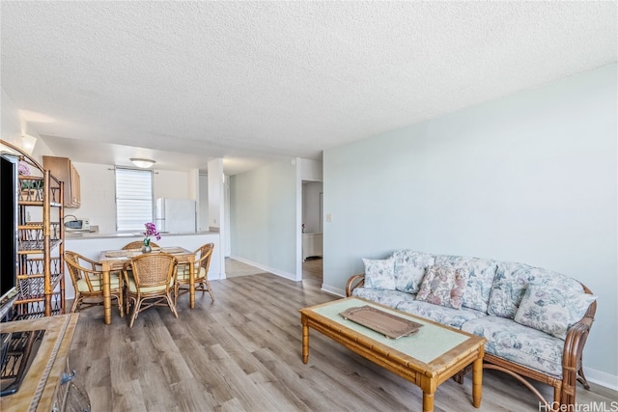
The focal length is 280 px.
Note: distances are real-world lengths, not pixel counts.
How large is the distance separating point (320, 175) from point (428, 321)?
399cm

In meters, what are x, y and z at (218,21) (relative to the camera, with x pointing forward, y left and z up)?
(1.53, 0.49, 0.99)

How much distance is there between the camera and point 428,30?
5.30 feet

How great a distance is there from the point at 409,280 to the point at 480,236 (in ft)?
2.71

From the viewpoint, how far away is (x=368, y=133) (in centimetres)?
373

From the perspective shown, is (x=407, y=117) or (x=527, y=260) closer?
(x=527, y=260)

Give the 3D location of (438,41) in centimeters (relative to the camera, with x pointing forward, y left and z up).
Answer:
(173, -79, 100)

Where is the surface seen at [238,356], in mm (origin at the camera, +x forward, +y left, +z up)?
(2482, 611, -1315)

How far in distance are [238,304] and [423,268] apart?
2451 mm

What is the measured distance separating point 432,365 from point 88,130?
170 inches

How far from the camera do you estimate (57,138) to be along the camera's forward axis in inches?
155

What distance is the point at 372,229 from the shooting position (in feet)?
12.8

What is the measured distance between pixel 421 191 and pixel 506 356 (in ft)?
5.91

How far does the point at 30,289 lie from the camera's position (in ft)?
6.04

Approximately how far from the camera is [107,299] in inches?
127

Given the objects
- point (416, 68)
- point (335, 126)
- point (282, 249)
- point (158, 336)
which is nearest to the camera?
point (416, 68)

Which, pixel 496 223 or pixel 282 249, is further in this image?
pixel 282 249

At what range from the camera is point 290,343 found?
2.72 meters

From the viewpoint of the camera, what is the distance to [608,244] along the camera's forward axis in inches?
82.0

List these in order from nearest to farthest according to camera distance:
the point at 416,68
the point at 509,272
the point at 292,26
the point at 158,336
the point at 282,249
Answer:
the point at 292,26 < the point at 416,68 < the point at 509,272 < the point at 158,336 < the point at 282,249

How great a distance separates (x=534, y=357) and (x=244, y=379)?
1992mm

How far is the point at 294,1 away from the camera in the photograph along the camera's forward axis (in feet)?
4.54
